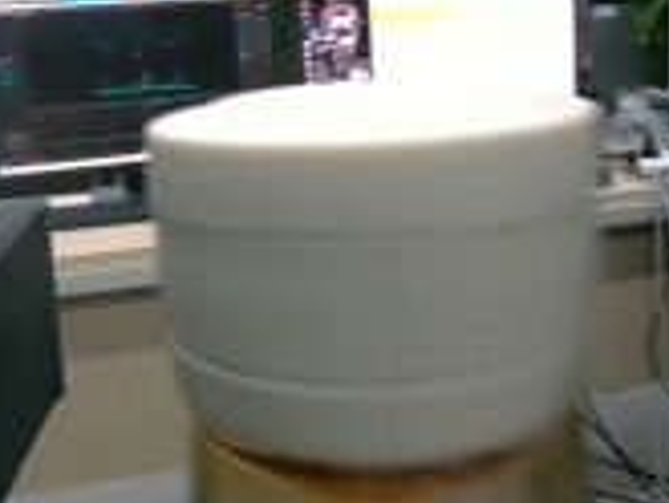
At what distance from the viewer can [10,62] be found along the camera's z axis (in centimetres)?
169.7

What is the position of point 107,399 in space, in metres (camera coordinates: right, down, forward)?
(-0.331, 0.214, 1.296)

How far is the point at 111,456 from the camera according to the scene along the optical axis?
131.3 cm

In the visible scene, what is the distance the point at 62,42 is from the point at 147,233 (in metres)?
0.544

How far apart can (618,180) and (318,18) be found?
2.737 ft

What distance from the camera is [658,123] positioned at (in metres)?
1.719

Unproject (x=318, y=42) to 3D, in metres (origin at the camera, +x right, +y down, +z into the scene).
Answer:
(-0.040, -0.499, 2.073)

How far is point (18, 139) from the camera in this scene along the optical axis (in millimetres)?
1710

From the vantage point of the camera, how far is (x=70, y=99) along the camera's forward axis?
1.732 meters

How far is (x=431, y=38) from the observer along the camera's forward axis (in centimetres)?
208.9

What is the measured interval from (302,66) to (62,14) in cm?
59.3

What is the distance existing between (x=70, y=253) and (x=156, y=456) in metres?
0.330

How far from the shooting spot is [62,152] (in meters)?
1.737

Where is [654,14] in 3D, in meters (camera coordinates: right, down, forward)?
(1.573, -1.169, 4.275)

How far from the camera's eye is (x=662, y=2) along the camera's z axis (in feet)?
14.004

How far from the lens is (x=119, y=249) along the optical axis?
133.8cm
